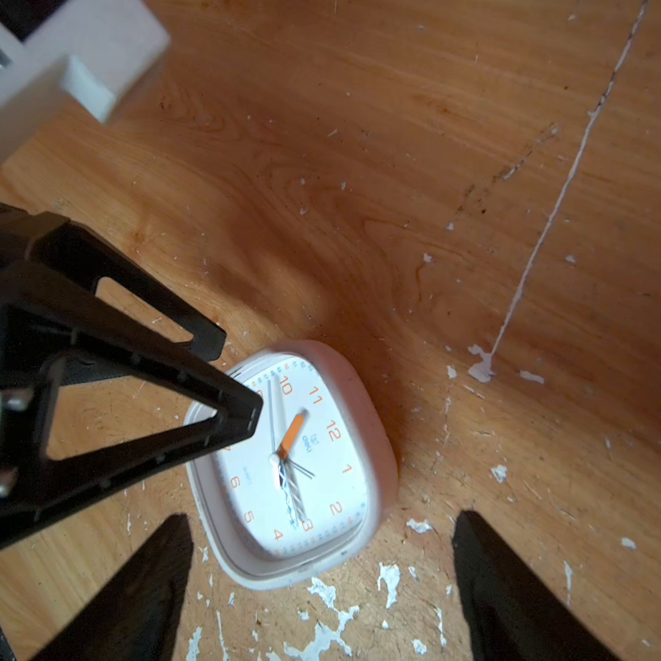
Query: Along the gripper's axis, how far is the white alarm at x=297, y=492 ahead of the jaws?
A) 4 cm
B) 8 cm
Result: B
Query: From the wrist camera, does the white alarm at x=297, y=492 show up left or right of the gripper?
A) left
B) right
Result: A
